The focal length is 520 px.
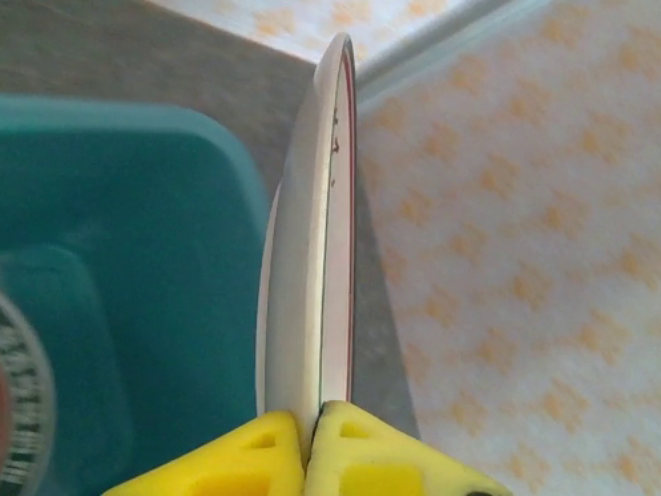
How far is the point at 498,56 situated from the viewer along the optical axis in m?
0.66

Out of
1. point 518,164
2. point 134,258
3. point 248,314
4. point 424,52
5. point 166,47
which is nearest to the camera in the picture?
point 248,314

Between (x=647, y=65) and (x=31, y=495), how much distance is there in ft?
2.14

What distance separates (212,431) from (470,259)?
18.03 inches

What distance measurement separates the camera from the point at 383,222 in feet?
2.54

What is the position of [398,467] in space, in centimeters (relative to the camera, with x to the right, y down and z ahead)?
(0.9, 3.0, 7.1)

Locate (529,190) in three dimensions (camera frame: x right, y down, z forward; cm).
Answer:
(23.9, -6.9, 63.6)

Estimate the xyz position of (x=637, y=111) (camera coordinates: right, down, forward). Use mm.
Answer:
(324, -145, 560)

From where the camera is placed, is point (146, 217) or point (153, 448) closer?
point (146, 217)

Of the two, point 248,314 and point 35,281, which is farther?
point 35,281

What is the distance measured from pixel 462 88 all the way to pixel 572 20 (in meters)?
0.15

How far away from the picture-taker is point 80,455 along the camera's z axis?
1.169ft

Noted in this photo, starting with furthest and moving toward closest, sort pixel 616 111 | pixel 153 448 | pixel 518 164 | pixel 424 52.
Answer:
pixel 424 52, pixel 518 164, pixel 616 111, pixel 153 448

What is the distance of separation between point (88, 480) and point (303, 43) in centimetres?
53.8

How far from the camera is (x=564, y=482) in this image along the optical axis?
61.8cm

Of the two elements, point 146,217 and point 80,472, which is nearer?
point 146,217

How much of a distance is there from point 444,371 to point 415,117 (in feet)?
1.16

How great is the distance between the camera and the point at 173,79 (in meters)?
0.51

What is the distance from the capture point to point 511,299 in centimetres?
65.4

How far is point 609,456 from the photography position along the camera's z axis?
586 mm

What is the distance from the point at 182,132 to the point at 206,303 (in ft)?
0.35

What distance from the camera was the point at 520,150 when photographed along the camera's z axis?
0.64 metres

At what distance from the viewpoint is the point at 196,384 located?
331 mm
